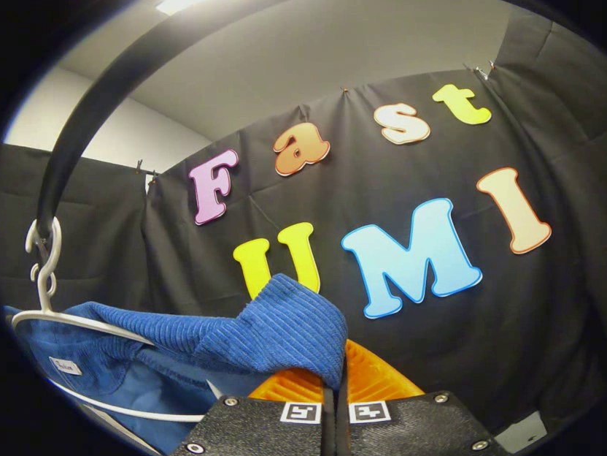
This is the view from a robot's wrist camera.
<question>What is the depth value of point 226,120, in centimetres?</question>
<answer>Roughly 252.3 centimetres from the viewpoint.</answer>
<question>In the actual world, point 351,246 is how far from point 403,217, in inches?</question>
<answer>Roughly 7.5 inches in a straight line.</answer>
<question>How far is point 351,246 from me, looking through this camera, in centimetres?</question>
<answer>71.5 centimetres from the camera.</answer>
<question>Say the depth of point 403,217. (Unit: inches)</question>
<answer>26.1 inches or so.</answer>
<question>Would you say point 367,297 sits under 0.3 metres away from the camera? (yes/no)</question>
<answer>No</answer>
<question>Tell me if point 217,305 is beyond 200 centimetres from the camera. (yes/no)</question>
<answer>No</answer>
